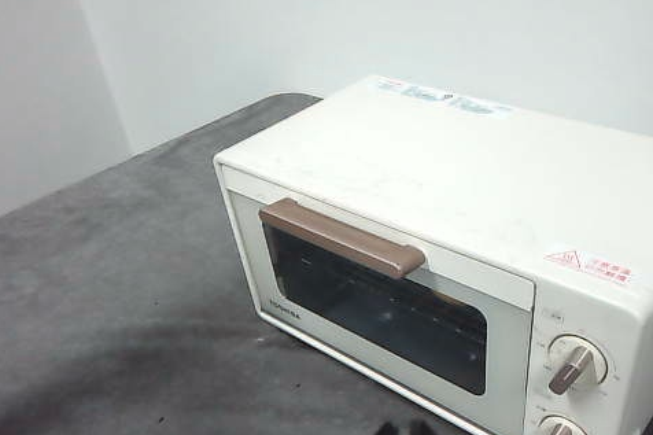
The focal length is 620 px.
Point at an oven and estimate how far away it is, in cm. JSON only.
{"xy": [501, 253], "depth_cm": 37.9}
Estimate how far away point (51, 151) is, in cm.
145.9
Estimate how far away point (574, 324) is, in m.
0.36
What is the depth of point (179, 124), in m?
1.41
